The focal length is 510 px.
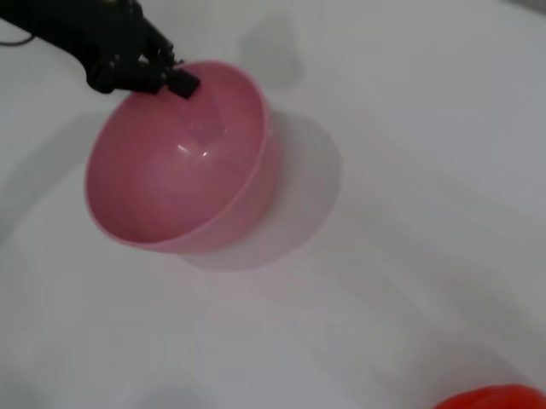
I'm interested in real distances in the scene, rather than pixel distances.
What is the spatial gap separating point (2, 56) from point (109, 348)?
1.480ft

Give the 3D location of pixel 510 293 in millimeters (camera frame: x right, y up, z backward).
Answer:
(143, -54, -322)

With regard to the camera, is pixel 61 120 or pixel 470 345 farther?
pixel 61 120

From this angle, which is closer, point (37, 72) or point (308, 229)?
point (308, 229)

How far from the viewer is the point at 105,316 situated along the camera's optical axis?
401 mm

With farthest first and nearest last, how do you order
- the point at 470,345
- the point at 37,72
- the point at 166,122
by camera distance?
1. the point at 37,72
2. the point at 166,122
3. the point at 470,345

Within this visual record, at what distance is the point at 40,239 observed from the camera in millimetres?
465

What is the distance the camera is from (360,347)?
1.091ft

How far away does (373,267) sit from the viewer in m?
0.357

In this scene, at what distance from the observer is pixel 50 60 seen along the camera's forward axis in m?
0.612

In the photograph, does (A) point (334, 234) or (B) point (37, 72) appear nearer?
(A) point (334, 234)

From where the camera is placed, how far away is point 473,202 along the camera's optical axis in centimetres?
36.0

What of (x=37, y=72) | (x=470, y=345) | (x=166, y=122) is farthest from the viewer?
(x=37, y=72)

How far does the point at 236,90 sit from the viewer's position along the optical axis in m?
0.402

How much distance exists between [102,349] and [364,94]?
0.293 m

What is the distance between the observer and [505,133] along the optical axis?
38.2 centimetres

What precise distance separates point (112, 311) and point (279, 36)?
0.303 meters

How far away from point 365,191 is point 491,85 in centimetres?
13.2

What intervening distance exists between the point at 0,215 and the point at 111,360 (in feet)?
0.695

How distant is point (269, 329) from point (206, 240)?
7.6cm

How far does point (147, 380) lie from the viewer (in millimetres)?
365

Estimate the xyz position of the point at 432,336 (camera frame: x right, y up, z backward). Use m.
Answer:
(0.095, -0.082, -0.322)

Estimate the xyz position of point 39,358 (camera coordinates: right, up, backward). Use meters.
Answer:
(-0.184, -0.118, -0.402)
